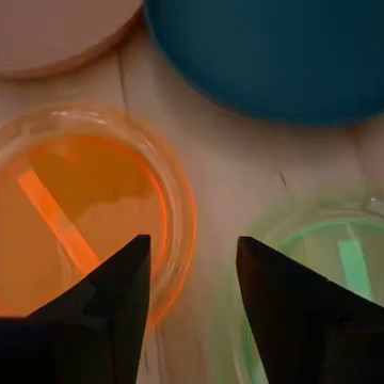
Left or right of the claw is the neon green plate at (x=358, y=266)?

Horizontally, the neon green plate at (x=358, y=266) is offset from the gripper to the right.

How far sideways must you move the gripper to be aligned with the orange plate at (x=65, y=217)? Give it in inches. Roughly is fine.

Seen from the wrist camera, the orange plate at (x=65, y=217) is offset from the fingertips by 3in left.

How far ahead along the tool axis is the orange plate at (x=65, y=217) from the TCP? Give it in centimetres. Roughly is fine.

Ignoring sideways offset, the orange plate at (x=65, y=217) is ahead of the fingertips along the approach axis by 9cm.

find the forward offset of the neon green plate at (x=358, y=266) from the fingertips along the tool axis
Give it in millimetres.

The approach-axis offset between the TCP and the neon green plate at (x=358, y=266) is 64mm.

